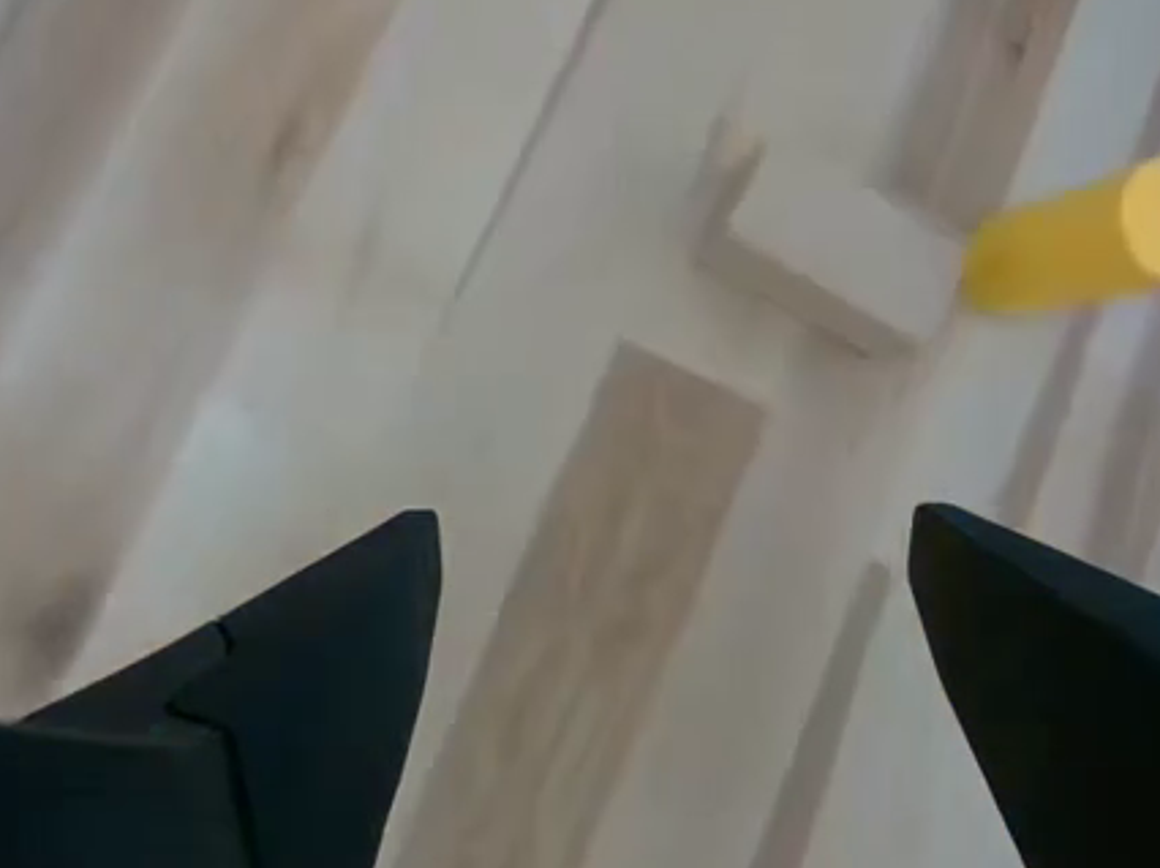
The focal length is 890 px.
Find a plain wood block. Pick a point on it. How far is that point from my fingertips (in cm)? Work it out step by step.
Where the fingertips would meet: at (676, 549), depth: about 11.0 cm
Plain wood block: at (818, 246), depth: about 21.7 cm
Forward = object depth - fingertip depth = 21.7 - 11.0 = 10.7 cm
Right of the fingertips: about 4.5 cm
Down from the fingertips: about -5.6 cm
Total distance = sqrt(forward^2 + right^2 + down^2) = sqrt(10.7^2 + 4.5^2 + (-5.6)^2) = 12.9 cm
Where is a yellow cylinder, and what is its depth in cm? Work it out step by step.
Location: (1085, 248)
Opposite edges: (1080, 189), (1104, 300)
Size in pixels = sqrt((1104 - 1080)^2 + (300 - 189)^2) = 114 px
Physical size: about 2.8 cm
Depth = focal length * physical size / size in pixels = 890 * 2.8 / 114 = 21.9 cm
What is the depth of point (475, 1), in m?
0.230
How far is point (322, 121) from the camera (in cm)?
22.0
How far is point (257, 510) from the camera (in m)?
0.214
